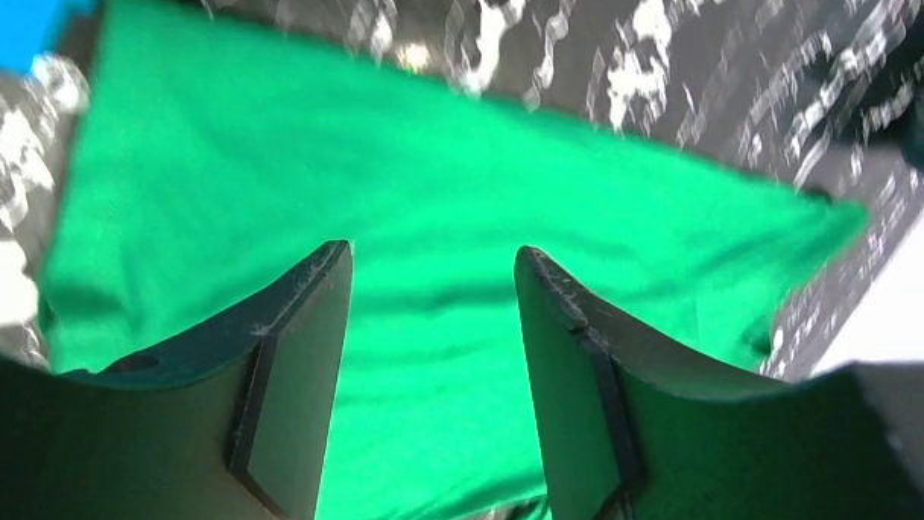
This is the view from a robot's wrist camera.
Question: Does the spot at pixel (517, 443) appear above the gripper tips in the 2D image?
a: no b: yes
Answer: a

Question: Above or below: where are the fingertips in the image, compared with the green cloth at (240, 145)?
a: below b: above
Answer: a

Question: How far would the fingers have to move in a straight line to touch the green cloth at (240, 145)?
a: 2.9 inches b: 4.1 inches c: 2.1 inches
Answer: b

